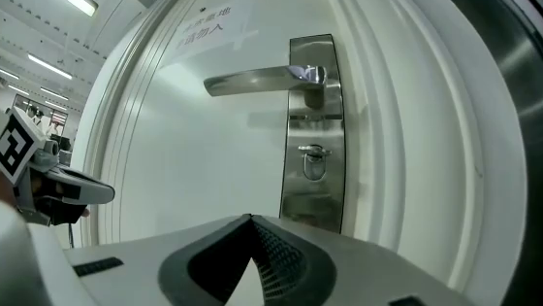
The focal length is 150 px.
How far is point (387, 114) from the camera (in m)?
0.116
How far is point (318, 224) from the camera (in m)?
0.142
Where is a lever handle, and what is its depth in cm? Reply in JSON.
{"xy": [306, 79], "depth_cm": 12.5}
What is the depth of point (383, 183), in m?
0.110
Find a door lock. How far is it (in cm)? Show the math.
Location: (315, 154)
Edges: (314, 145), (314, 180)
Span in the image = 180 - 145 = 35 px
True span ≈ 4.0 cm
Depth = focal length · true span / span in the image = 150 · 4.0 / 35 = 17.1 cm
